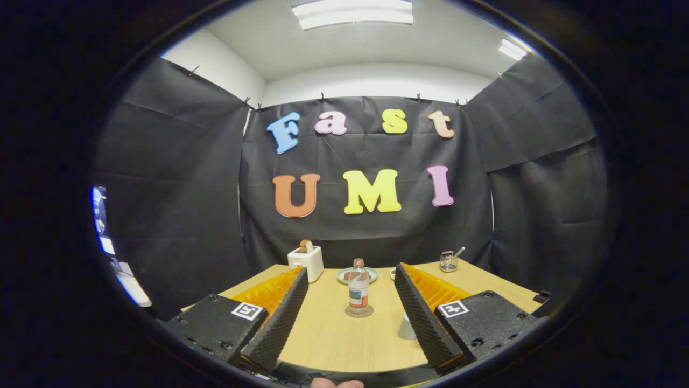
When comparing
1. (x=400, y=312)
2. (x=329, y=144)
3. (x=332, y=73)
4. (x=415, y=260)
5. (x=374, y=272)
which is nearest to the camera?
(x=400, y=312)

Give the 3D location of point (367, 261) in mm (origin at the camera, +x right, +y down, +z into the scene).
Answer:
(110, 460, 994)

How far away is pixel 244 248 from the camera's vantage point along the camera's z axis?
1008 millimetres

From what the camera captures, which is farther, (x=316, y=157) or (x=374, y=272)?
(x=316, y=157)

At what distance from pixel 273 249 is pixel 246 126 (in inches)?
44.34

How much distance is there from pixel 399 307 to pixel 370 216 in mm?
652

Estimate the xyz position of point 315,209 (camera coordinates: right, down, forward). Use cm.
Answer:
(-20.9, 9.7, 105.8)

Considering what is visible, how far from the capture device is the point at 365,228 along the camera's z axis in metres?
1.027

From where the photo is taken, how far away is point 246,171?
1058 millimetres

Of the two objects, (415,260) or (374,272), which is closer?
(374,272)

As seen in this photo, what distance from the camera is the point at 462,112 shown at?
3.543 ft

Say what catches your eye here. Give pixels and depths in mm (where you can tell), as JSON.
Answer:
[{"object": "white cup", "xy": [406, 327]}, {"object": "white toaster", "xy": [306, 262], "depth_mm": 722}, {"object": "small clear bottle", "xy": [358, 293]}, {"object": "wooden table", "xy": [334, 334]}, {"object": "small glass jar", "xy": [449, 262]}]

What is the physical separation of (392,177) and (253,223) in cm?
99.5

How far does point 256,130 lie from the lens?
113.1 centimetres

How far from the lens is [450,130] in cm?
108.2

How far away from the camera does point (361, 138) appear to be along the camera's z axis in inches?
44.55

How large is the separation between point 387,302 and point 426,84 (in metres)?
2.137

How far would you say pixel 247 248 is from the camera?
3.312ft
